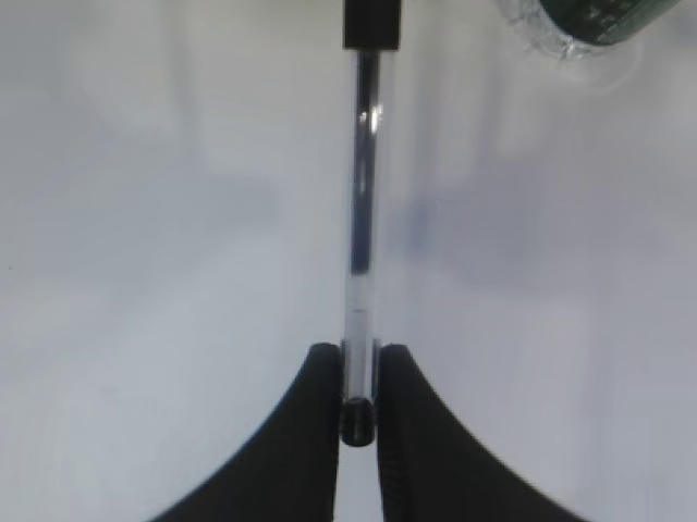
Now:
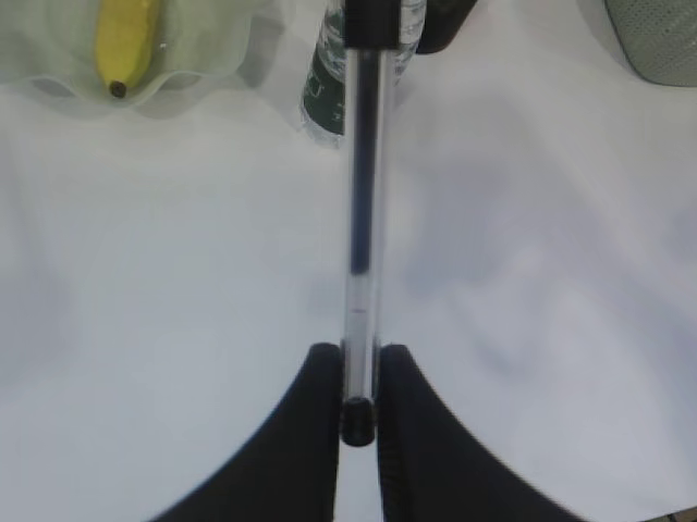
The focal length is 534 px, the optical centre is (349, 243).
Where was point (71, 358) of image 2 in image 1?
[174, 317]
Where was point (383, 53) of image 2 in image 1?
moved
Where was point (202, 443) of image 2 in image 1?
hidden
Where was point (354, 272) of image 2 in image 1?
moved
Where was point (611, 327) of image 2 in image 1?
out of view
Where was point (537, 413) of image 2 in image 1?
out of view
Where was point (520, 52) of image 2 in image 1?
out of view
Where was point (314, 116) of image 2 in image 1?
[549, 10]
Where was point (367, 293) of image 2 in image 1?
moved
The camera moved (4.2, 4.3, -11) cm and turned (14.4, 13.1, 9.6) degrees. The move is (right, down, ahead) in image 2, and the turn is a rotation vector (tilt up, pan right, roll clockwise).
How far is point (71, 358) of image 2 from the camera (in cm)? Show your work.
Same point in image 1: (174, 317)
Lens distortion: small
Corrected for the turn = (174, 317) rotated by (-14.4, -13.1, -9.6) degrees = (34, 526)
Shift in y = 526 - 358 = 168 px
Pixels from centre = 526 - 243 = 283 px
Depth = (focal length * move down - pixels from centre * move ahead) / shift = (534 * 4.3 - 283 * (-11)) / 168 = (2296.2 - (-3113)) / 168 = 5409.2 / 168 = 32.2 cm
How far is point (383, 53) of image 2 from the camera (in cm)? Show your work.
Same point in image 1: it moved, so can't triangulate
Depth by eye ≈ 9.9 cm
